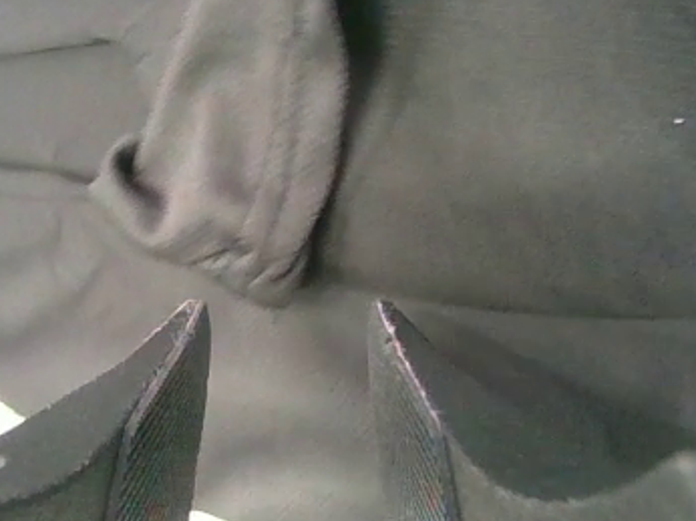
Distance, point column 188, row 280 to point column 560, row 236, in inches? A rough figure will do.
roughly 4 inches
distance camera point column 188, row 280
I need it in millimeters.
roughly 210 millimeters
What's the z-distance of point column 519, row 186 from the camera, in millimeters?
roughly 147 millimeters
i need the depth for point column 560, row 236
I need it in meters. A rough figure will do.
roughly 0.14 meters
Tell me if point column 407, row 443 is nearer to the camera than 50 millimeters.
no
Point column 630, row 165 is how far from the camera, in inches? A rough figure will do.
roughly 5 inches
